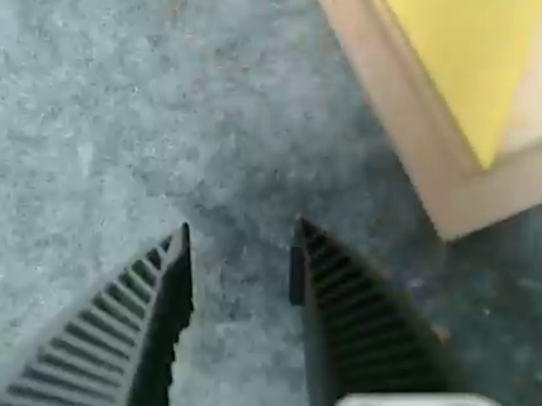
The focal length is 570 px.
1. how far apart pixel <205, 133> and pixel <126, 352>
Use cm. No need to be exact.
I get 6 centimeters.
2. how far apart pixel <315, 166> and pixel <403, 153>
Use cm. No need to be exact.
I get 2 centimeters.
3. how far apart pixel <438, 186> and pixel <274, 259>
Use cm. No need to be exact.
I get 4 centimeters.
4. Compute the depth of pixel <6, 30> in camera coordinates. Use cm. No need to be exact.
14 centimeters, roughly.
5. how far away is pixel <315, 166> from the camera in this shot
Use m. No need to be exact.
Approximately 0.13 meters.
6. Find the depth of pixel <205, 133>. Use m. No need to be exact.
I'd say 0.13 meters.
